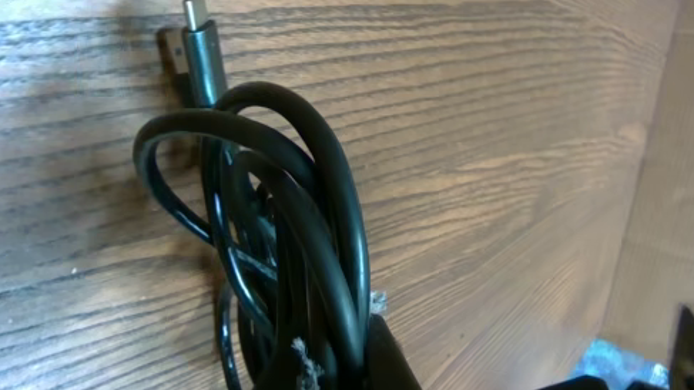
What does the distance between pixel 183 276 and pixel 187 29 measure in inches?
3.39

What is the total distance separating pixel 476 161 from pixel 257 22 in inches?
8.11

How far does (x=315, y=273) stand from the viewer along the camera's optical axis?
81 mm

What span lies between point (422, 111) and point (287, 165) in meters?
0.182

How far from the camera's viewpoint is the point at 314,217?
0.272ft

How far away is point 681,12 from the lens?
0.745m

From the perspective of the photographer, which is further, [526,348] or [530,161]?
[526,348]

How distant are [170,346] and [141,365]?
11 mm

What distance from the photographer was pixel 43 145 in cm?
12.3

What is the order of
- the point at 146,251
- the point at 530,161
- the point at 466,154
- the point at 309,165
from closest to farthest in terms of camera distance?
the point at 309,165, the point at 146,251, the point at 466,154, the point at 530,161

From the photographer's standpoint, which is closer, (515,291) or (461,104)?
(461,104)

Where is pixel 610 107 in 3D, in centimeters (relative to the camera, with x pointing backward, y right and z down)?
(-56.7, 32.8, -10.9)

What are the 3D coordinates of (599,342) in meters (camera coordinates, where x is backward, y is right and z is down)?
(-0.944, 0.510, 0.298)

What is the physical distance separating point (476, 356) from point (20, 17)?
41.6 cm

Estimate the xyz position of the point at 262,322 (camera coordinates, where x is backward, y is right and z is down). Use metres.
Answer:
(-0.152, -0.027, 0.041)

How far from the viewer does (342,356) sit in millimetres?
81

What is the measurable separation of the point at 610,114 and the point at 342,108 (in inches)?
19.82

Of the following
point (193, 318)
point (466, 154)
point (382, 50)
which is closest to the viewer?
point (193, 318)

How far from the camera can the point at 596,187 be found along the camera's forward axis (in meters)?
0.611

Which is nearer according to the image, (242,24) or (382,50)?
(242,24)

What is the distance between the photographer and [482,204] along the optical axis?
0.348m

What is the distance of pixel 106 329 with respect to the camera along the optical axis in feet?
0.494

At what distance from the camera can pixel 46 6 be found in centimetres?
11.4
